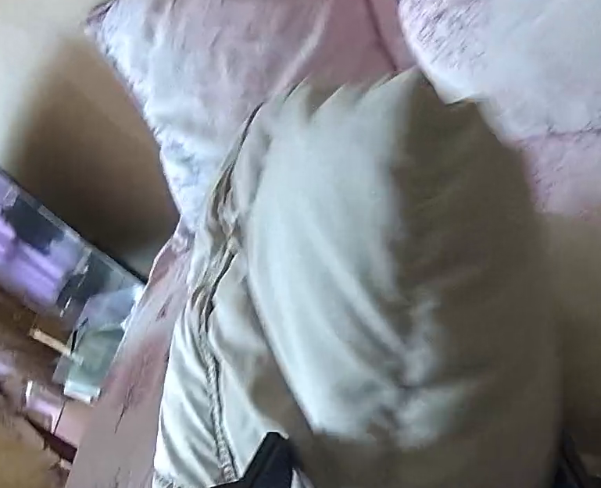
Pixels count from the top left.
Input: the spot at column 87, row 152 further from lens than the spot at column 480, row 474
Output: Yep.
Input: How much extra distance from the camera does the spot at column 135, row 247 have compared with the spot at column 495, row 274 in m? Reply in plain English.
Output: I'd say 1.010m.
Input: How far off is the spot at column 135, row 247 from the spot at column 495, row 274 in m? Reply in plain English.
Output: That's roughly 1.099m.
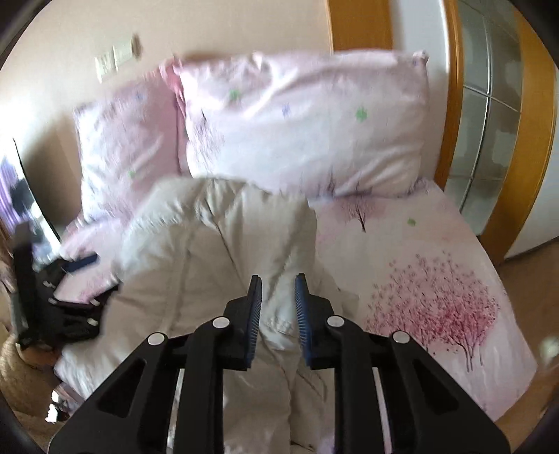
Input: the spot at column 358, row 240 further from lens than the spot at column 376, row 351
Output: Yep.
Input: How much extra distance from the camera does the spot at column 251, row 138 have compared with the spot at column 374, row 278 in m? Reply in plain English.
Output: I'd say 0.091m.
Input: How far off is the spot at column 251, row 138 from the spot at column 374, row 278 in m? Reply in plain English.
Output: That's roughly 0.318m.
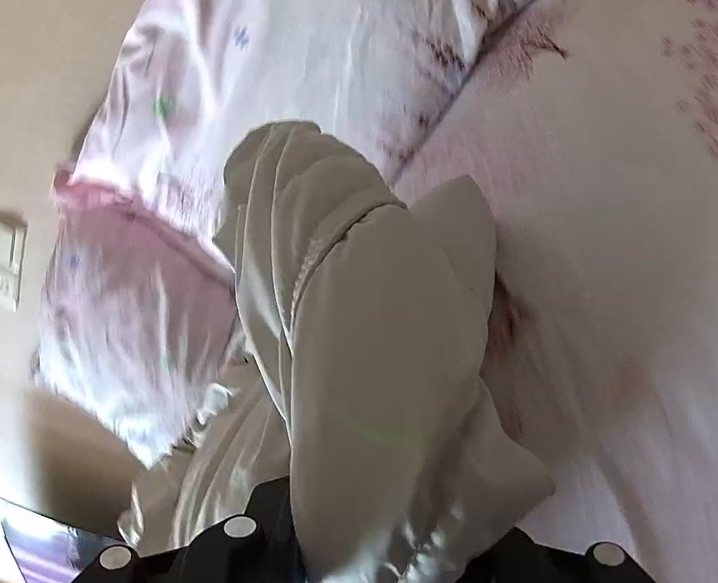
Input: the spot at column 629, row 500 further from lens than the spot at column 103, row 91
Output: Nope.
Input: How much extra distance from the camera does the spot at column 540, row 382 have compared with the spot at column 345, row 467 in m? Reply in plain English.
Output: I'd say 0.083m.
Input: How far off is the spot at column 345, row 467 from the spot at column 629, row 169 in m? Reply in plain English.
Output: That's roughly 0.177m.
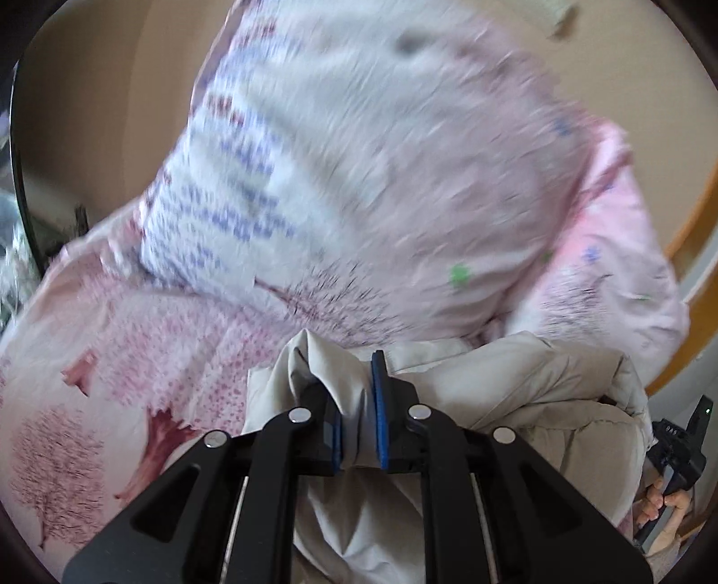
Input: the spot at column 558, row 277 further from lens than the spot at column 402, row 213
Output: Yep.
Input: How far off is the spot at column 402, row 213 from the spot at column 581, row 232 in m? Reply in plain English.
Output: That's roughly 0.268m.
